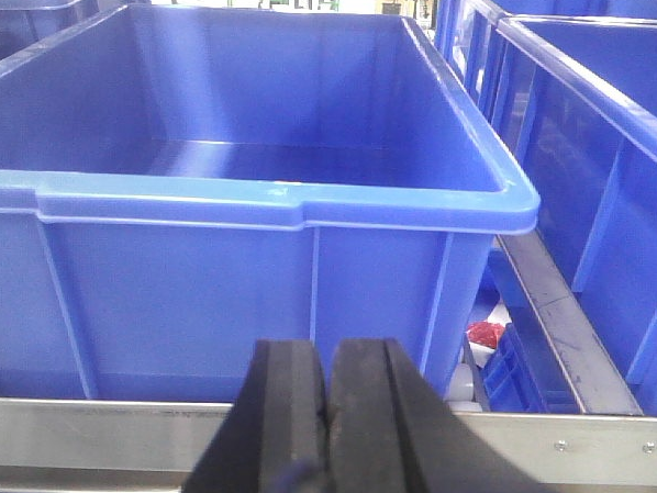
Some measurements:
Report the depth value at the steel rail near 591,446. I need it in mm. Number only.

353

Measure how far the point at 561,37 and the point at 335,331 are from each other. I need it in mm. Number only.

533

Which is at a greater distance from the camera, the point at 335,331 or the point at 115,77?

point at 115,77

Quick one: depth of the point at 58,204, in mm? Number only.

254

Guess how far the point at 274,82 is from the lens. I need it in mm. Number only.

699

How far off is the point at 399,458 from whoever took this picture, in mm? Number only.

88

